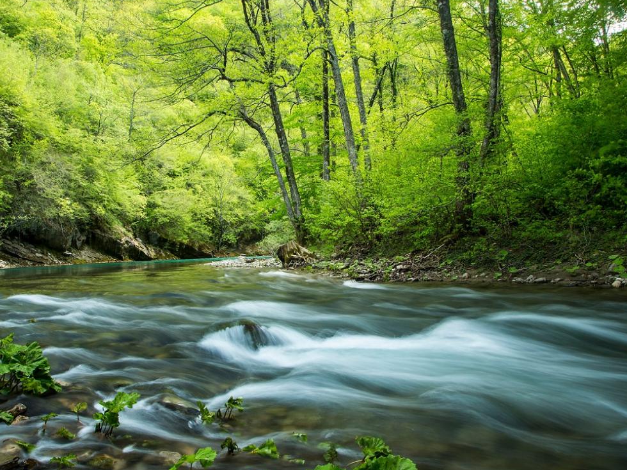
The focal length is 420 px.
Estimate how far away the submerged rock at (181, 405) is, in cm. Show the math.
Endpoints: (159, 400), (199, 412)
Physical size ~ 26.2 cm
Apparent size = sqrt((199 - 159)**2 + (412 - 400)**2) = 42 px
Distance = focal length * physical size / apparent size = 420 * 26.2 / 42 = 262.0 cm
